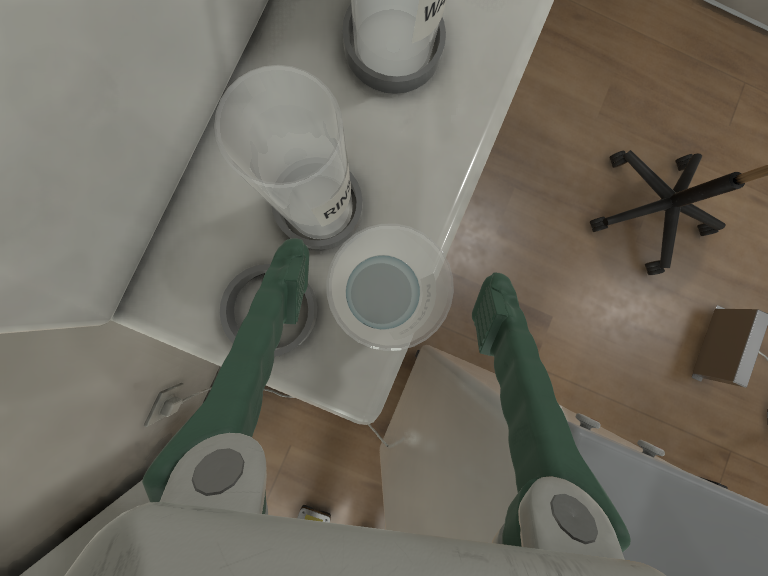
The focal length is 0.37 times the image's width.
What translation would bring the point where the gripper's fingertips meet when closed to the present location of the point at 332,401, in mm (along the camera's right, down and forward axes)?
(-60, 122, 142)

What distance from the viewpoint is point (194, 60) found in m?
0.272

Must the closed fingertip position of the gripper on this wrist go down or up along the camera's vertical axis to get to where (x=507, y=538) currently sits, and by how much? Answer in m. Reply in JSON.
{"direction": "down", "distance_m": 0.065}

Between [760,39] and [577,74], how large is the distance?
2.539ft

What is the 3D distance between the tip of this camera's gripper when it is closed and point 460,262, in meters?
0.963

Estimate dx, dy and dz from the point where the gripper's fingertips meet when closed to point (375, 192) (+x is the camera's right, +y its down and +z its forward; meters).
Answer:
(-0.015, -0.100, 0.154)

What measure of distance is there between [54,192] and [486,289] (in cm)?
29.4

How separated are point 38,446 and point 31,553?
0.840 ft

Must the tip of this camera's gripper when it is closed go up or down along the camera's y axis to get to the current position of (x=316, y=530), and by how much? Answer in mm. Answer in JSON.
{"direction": "down", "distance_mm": 43}

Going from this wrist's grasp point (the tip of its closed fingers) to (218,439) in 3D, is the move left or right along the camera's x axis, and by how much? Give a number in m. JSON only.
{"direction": "left", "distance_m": 0.043}

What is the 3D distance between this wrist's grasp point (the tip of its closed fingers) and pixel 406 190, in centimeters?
18.8

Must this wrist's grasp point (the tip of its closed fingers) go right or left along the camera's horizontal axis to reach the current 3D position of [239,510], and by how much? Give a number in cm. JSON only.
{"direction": "left", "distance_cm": 3.3}

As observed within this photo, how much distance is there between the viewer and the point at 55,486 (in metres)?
0.511

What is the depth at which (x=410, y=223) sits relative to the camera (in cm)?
33.1

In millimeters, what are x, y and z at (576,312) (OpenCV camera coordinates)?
(701, 89, 1110)

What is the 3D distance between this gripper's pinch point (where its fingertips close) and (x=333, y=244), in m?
0.154

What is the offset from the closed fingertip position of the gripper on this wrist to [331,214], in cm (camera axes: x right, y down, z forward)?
(-5.0, -5.8, 7.7)

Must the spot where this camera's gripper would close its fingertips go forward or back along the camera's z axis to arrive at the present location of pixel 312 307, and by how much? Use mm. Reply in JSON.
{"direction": "forward", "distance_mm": 127}

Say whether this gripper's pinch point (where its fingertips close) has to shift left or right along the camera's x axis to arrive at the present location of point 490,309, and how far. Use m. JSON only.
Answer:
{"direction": "right", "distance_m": 0.046}

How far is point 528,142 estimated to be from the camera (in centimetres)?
113.3
